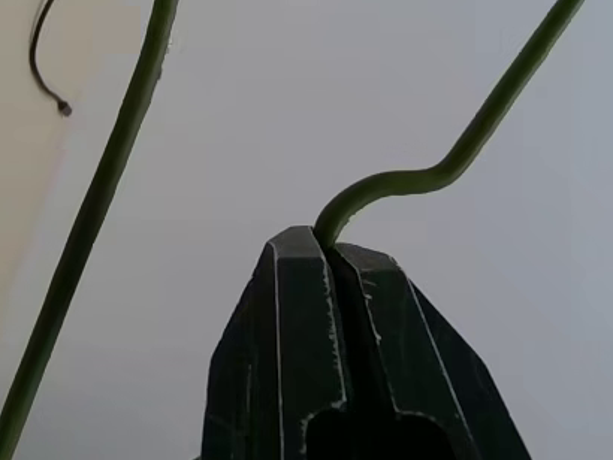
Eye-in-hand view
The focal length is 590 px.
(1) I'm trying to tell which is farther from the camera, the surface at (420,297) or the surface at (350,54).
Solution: the surface at (350,54)
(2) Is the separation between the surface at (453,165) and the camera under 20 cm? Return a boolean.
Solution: true
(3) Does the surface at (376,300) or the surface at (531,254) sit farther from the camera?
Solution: the surface at (531,254)
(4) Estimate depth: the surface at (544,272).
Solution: 64.7 cm
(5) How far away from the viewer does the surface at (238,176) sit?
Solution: 64.3 cm
